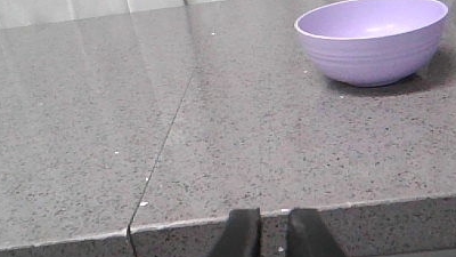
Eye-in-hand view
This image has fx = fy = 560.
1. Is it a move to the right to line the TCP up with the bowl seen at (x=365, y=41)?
yes
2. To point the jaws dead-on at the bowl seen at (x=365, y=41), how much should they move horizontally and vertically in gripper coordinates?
7.6 cm to the right; 4.0 cm down
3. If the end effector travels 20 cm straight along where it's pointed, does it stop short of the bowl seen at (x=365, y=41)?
yes
